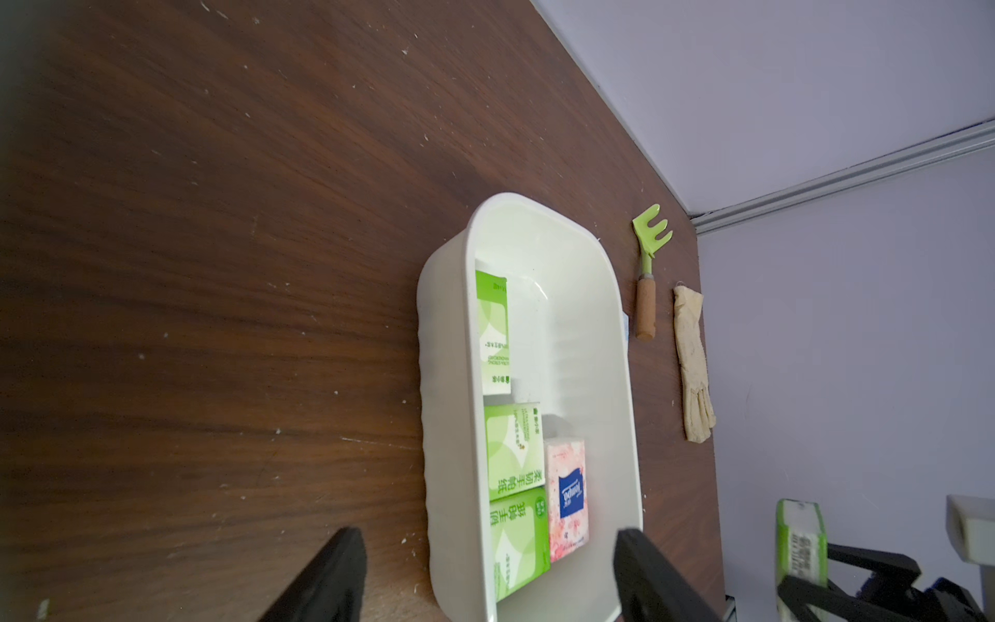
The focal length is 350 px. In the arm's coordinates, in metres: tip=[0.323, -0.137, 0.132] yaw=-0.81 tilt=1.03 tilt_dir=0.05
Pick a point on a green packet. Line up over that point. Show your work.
Green packet: at (520, 521)
Where the gripper would land: (327, 483)
Gap right in the picture ≈ 0.105 m
Gap up in the picture ≈ -0.029 m
Picture right, in the arm's axes = (cos(yaw), sin(yaw)) = (cos(-0.81), sin(-0.81)) = (0.689, -0.724)
Picture up, in the arm's axes = (-sin(yaw), cos(yaw)) = (0.724, 0.689)
Move = gap right · picture right + gap up · picture up = 0.105 · (0.689, -0.724) + (-0.029) · (0.724, 0.689) = (0.051, -0.096) m
Target = tip + move = (0.323, -0.137) + (0.051, -0.096) = (0.374, -0.233) m
Length of the move = √(0.051² + (-0.096)²) = 0.109 m
Lined up before moving (within 0.02 m)? 0.109 ≥ 0.02, so no
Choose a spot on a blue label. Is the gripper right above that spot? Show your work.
Blue label: at (571, 484)
Where the gripper would land: (327, 483)
Gap right in the picture ≈ 0.161 m
Gap up in the picture ≈ -0.015 m
Picture right, in the arm's axes = (cos(yaw), sin(yaw)) = (cos(-0.81), sin(-0.81)) = (0.689, -0.724)
Picture up, in the arm's axes = (-sin(yaw), cos(yaw)) = (0.724, 0.689)
Move = gap right · picture right + gap up · picture up = 0.161 · (0.689, -0.724) + (-0.015) · (0.724, 0.689) = (0.100, -0.127) m
Target = tip + move = (0.323, -0.137) + (0.100, -0.127) = (0.423, -0.264) m
Length of the move = √(0.100² + (-0.127)²) = 0.162 m
Lined up (within 0.02 m)? 0.162 ≥ 0.02, so no
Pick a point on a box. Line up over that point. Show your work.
Box: at (492, 286)
Where the gripper would land: (327, 483)
Gap right in the picture ≈ 0.077 m
Gap up in the picture ≈ 0.105 m
Picture right, in the arm's axes = (cos(yaw), sin(yaw)) = (cos(-0.81), sin(-0.81)) = (0.689, -0.724)
Picture up, in the arm's axes = (-sin(yaw), cos(yaw)) = (0.724, 0.689)
Move = gap right · picture right + gap up · picture up = 0.077 · (0.689, -0.724) + 0.105 · (0.724, 0.689) = (0.129, 0.017) m
Target = tip + move = (0.323, -0.137) + (0.129, 0.017) = (0.452, -0.120) m
Length of the move = √(0.129² + 0.017²) = 0.130 m
Lined up before moving (within 0.02 m)? 0.130 ≥ 0.02, so no
